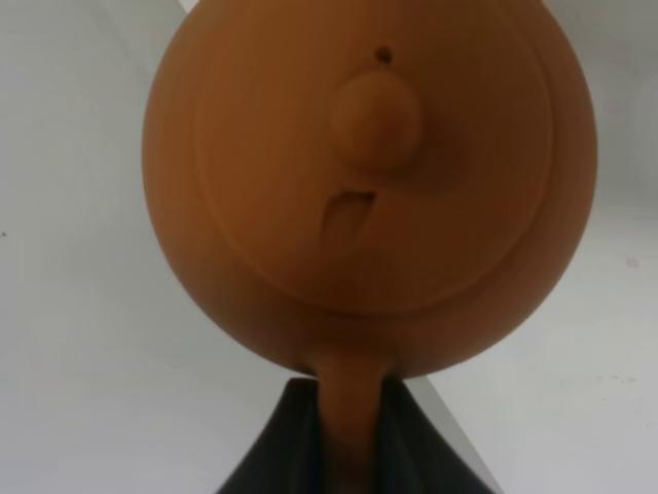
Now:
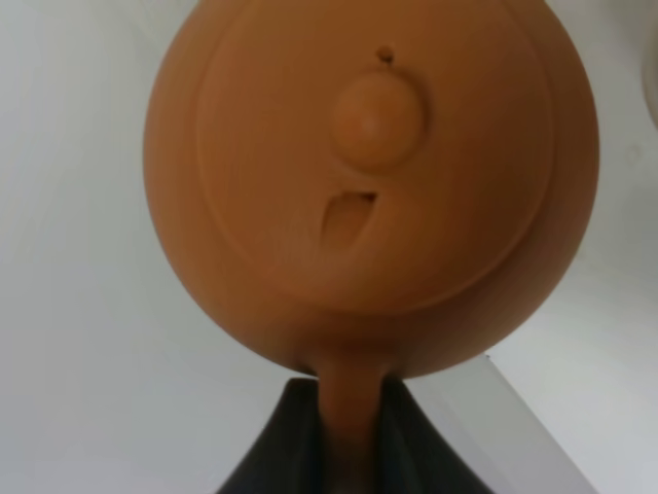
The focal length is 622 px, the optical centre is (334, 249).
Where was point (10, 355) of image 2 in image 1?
out of view
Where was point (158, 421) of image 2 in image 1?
out of view
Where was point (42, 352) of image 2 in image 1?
out of view
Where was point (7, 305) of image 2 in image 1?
out of view
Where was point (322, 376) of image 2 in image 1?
on the gripper
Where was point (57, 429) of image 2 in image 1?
out of view
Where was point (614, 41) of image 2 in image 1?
out of view
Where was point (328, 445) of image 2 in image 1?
moved
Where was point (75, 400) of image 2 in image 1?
out of view
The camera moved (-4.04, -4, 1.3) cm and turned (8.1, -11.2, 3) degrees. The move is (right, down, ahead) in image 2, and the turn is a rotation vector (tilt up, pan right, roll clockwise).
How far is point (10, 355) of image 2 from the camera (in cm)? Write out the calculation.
In image 1: out of view, so can't triangulate
Depth: about 33.4 cm
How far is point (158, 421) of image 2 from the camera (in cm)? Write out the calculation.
In image 1: out of view, so can't triangulate
Depth: about 34.0 cm
